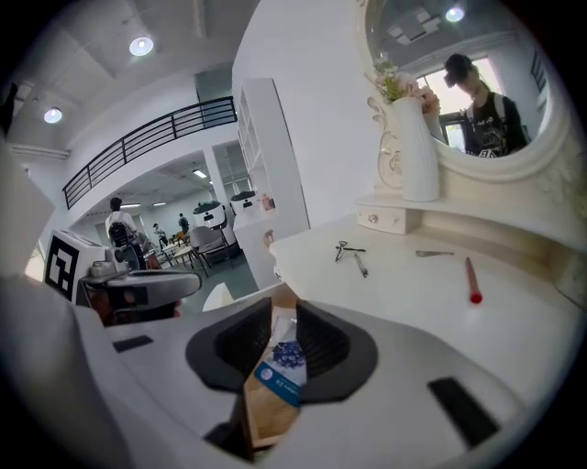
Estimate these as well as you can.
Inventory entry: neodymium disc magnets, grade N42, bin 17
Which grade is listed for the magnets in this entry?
The magnets are listed as grade N42.

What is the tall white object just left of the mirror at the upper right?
It is a white vase with flowers in it.

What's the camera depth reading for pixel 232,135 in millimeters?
2636

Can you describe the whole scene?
A gripper holds a brown and blue packet beside a white vanity table with a mirror, a vase of flowers and a few small items on it. Behind it is a large white room with a railed upper level, chairs and several people. A person in a black cap shows up in the mirror.

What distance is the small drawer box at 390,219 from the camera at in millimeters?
321

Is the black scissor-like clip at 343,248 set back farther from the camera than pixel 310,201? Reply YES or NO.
NO.

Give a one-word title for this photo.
Workspace

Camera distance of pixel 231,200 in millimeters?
2422

